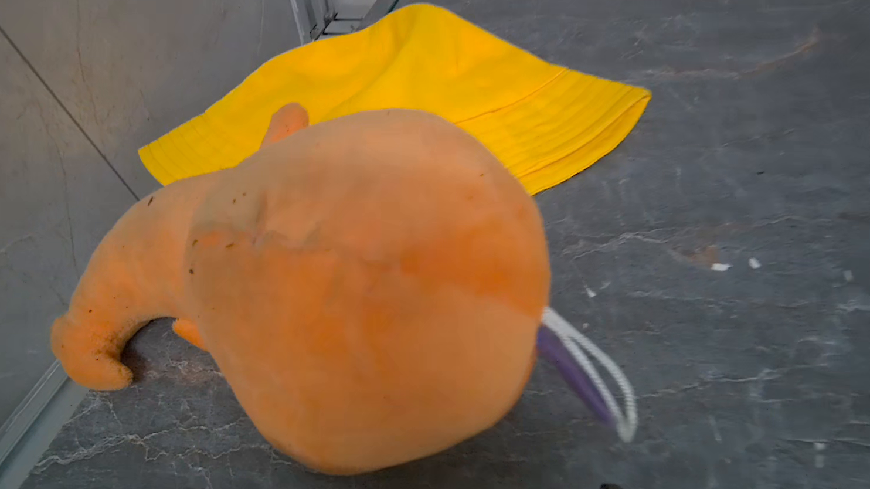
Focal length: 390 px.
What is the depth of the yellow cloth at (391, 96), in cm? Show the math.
True size ≈ 27.0 cm
Edge pixels: (229, 92), (647, 103)
Apparent size = √((647 - 229)² + (103 - 92)²) = 418 px
Distance from the camera = focal length · true size / apparent size = 390 · 27.0 / 418 = 25.2 cm
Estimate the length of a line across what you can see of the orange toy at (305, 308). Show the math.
True size ≈ 9.7 cm
Edge pixels: (261, 433), (377, 111)
Apparent size = √((377 - 261)² + (433 - 111)²) = 342 px
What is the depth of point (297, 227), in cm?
9.6
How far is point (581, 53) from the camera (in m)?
0.283
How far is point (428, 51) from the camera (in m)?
0.253
